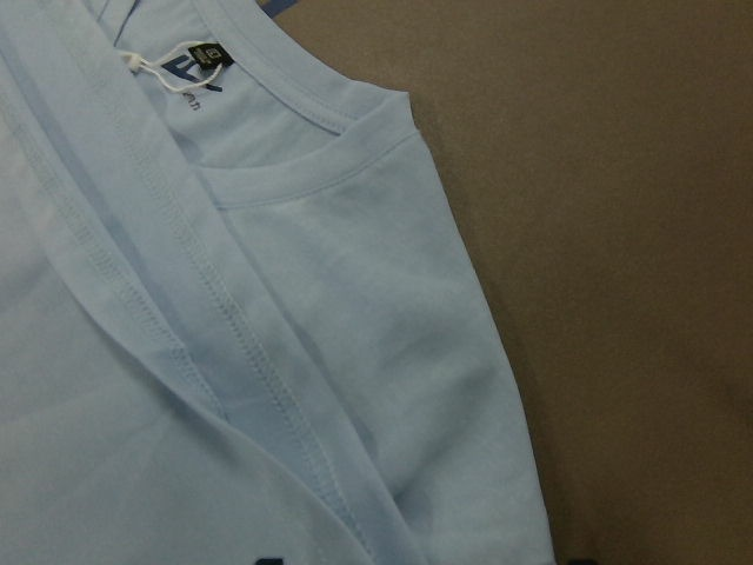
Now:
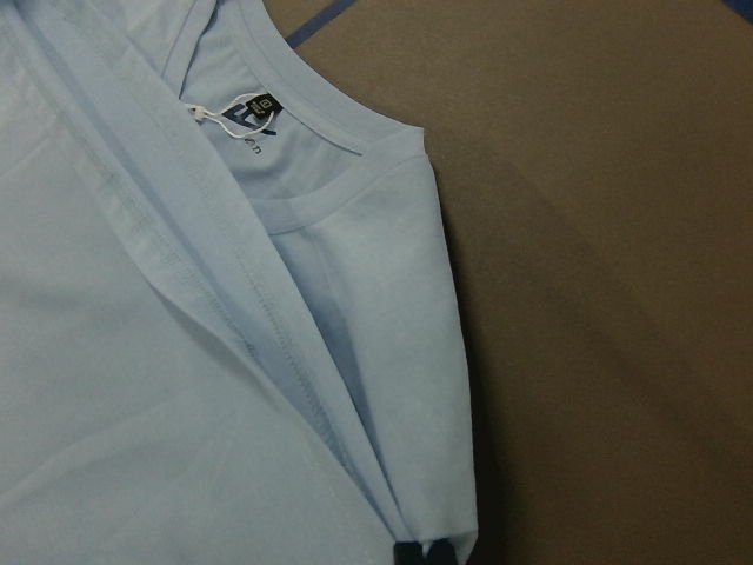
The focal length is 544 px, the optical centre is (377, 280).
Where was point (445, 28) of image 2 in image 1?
out of view
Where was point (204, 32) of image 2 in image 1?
out of view
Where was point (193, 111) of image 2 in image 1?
[127, 59]
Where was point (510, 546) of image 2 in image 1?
out of view
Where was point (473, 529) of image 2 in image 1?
out of view
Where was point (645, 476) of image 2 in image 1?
out of view
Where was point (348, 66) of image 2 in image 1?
[321, 21]
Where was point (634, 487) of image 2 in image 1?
out of view
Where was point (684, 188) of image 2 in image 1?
out of view
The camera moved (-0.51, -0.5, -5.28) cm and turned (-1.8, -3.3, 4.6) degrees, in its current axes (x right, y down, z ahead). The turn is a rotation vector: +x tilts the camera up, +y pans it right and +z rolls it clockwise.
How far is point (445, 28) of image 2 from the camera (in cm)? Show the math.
Same point in image 1: out of view, so can't triangulate
Depth by eye: about 27.5 cm
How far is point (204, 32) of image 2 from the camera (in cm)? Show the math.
Same point in image 1: out of view, so can't triangulate
Depth by eye: about 30.9 cm
